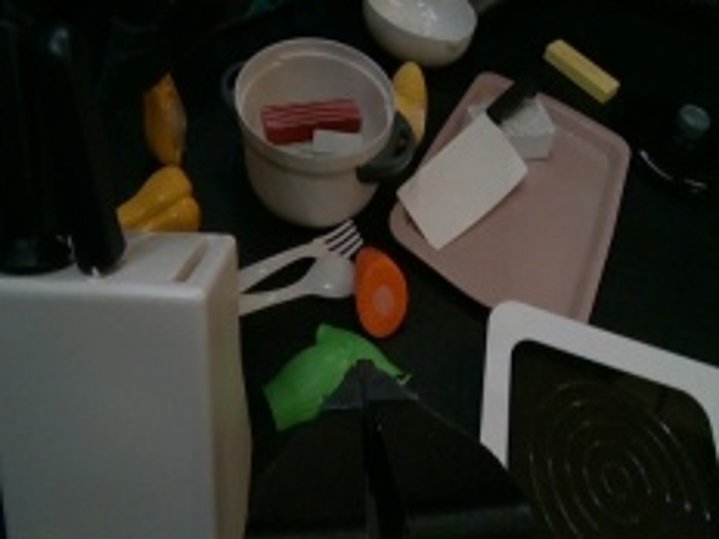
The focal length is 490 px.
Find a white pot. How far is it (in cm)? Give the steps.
Location: (311, 190)
Endpoints: (247, 158), (393, 97)
Size in the image = √((393 - 247)² + (158 - 97)²) = 158 px
Physical size ≈ 10.3 cm
Depth = focal length · physical size / size in the image = 490 · 10.3 / 158 = 31.9 cm
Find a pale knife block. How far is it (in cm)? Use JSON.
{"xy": [122, 438], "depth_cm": 14.2}
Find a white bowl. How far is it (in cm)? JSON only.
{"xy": [413, 17], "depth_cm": 45.0}
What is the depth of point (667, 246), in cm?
35.1
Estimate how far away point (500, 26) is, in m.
0.48
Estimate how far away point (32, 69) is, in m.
0.12
